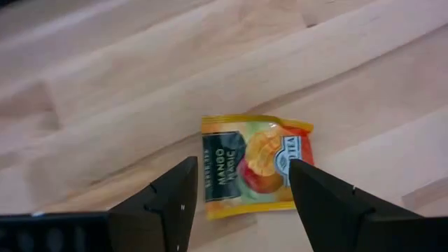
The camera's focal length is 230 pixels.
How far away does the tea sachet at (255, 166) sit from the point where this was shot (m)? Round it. about 0.15 meters
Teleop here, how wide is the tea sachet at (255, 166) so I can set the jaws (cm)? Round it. about 7 centimeters
